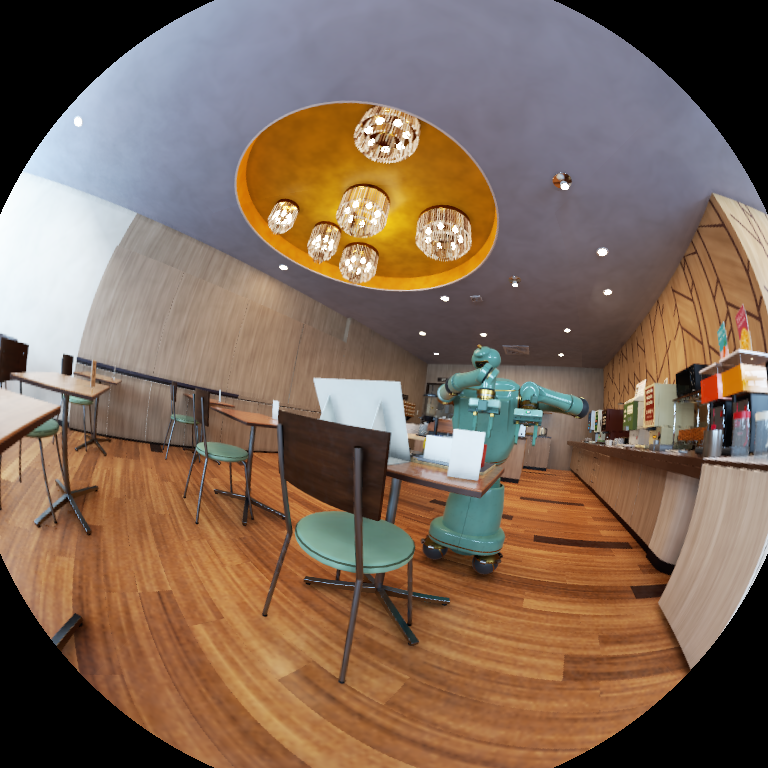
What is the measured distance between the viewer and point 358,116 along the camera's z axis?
1154 millimetres

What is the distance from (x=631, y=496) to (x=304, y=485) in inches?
107.45

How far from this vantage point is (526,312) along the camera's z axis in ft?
11.420

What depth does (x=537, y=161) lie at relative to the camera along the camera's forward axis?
1088mm

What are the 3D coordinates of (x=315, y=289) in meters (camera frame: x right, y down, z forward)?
(-1.143, -1.577, 3.920)

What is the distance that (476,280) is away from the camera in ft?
9.789

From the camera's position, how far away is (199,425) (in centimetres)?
266.3

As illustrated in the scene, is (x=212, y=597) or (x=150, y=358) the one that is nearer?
(x=212, y=597)

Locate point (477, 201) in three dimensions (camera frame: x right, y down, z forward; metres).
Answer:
(0.918, -1.792, 1.916)

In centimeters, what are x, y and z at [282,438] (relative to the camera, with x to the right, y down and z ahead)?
(-29.0, 15.5, 67.1)

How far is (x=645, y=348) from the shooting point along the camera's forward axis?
7.901 ft

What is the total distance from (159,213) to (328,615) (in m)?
4.107

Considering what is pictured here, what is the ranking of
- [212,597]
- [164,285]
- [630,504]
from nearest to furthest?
[212,597] → [630,504] → [164,285]

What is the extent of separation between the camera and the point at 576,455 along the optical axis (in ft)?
14.730

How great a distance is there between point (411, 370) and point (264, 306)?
4639mm

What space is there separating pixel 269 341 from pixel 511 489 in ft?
14.090

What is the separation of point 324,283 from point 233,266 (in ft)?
4.802

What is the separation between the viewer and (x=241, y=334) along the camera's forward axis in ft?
10.358

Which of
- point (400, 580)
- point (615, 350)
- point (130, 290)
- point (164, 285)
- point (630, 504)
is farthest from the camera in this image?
point (615, 350)

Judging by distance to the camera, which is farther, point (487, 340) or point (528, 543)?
point (487, 340)

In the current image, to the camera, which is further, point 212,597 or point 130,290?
point 130,290

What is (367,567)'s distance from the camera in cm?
53.6

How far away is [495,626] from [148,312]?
4.020 meters
